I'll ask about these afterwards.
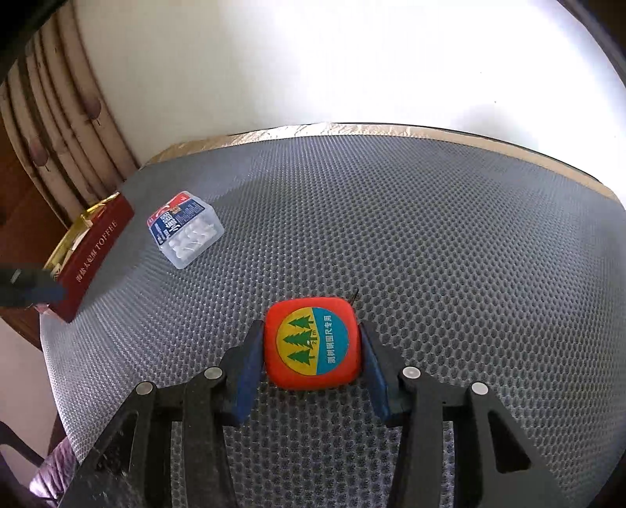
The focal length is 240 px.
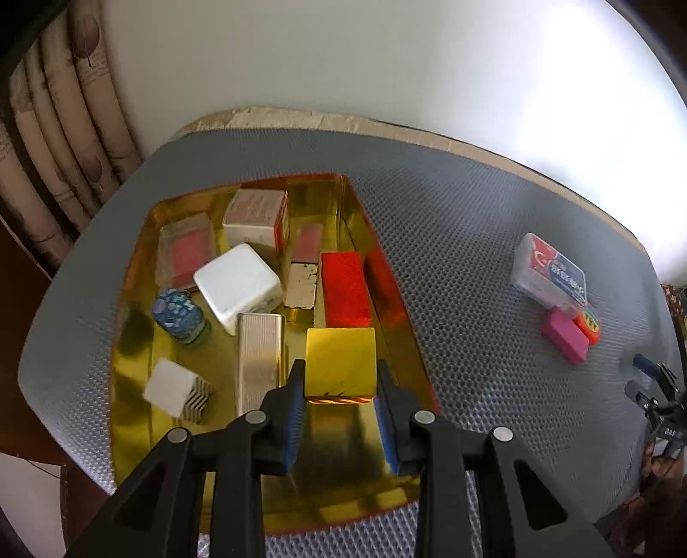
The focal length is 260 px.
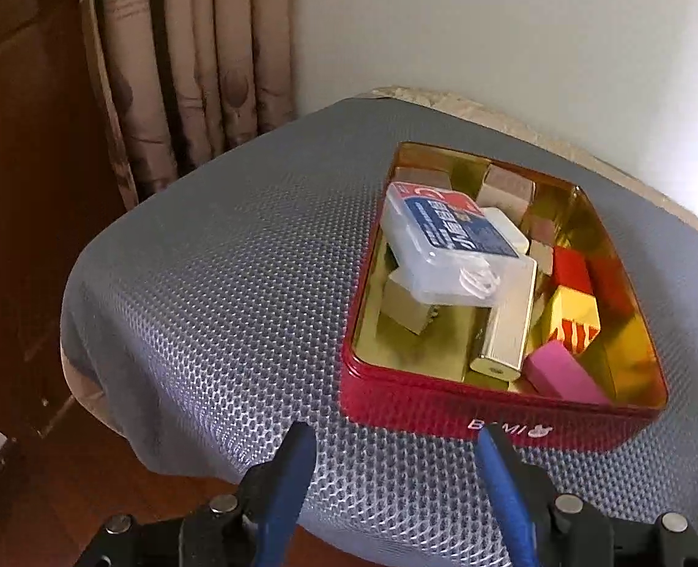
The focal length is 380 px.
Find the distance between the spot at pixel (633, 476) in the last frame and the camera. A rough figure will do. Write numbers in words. One hundred sixty-two millimetres.
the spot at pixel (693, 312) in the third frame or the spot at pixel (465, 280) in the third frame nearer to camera The spot at pixel (465, 280) in the third frame.
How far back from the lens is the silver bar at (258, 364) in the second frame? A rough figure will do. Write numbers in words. One hundred thirty-seven millimetres.
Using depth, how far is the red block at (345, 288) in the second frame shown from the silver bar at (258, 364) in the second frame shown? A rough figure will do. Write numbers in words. Seventy-nine millimetres.
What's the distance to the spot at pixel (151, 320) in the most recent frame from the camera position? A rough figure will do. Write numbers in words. Two hundred forty-six millimetres.
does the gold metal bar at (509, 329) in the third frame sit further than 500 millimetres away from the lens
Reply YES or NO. NO.
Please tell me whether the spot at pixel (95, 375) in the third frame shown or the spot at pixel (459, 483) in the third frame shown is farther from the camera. The spot at pixel (95, 375) in the third frame shown.
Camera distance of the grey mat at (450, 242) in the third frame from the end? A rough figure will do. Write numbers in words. One hundred thirty-nine millimetres.
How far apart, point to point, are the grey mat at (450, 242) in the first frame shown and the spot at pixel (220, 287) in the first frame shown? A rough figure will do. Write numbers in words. One hundred sixty millimetres.
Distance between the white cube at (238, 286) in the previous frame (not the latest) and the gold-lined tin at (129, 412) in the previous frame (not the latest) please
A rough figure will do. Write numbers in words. One hundred thirteen millimetres.
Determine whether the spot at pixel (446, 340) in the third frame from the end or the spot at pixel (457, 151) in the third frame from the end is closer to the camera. The spot at pixel (446, 340) in the third frame from the end.
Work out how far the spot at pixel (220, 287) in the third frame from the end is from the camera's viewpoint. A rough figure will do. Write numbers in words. One hundred sixty-one millimetres.
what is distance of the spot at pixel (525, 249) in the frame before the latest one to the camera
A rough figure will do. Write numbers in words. Two hundred eighteen millimetres.
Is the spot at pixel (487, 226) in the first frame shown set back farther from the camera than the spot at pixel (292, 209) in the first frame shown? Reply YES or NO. NO.
